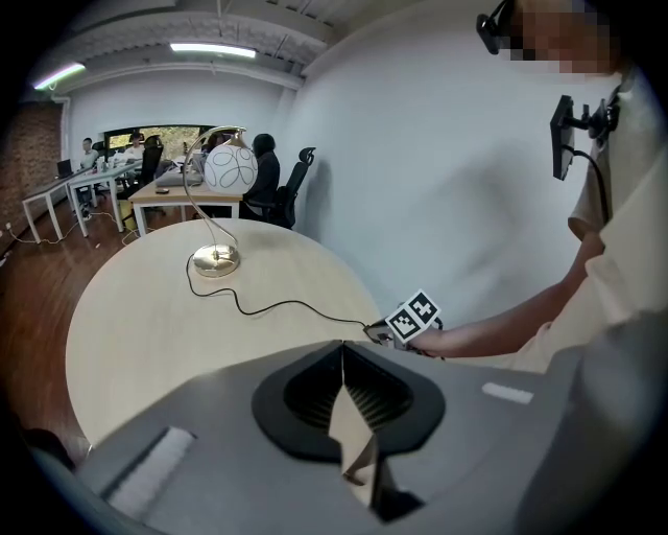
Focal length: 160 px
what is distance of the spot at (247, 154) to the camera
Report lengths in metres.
roughly 0.291 m
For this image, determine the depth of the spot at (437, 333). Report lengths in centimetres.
roughly 27.1 cm
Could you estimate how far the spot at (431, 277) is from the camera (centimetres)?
roughly 68.0 cm
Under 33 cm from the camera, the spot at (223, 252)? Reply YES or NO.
NO
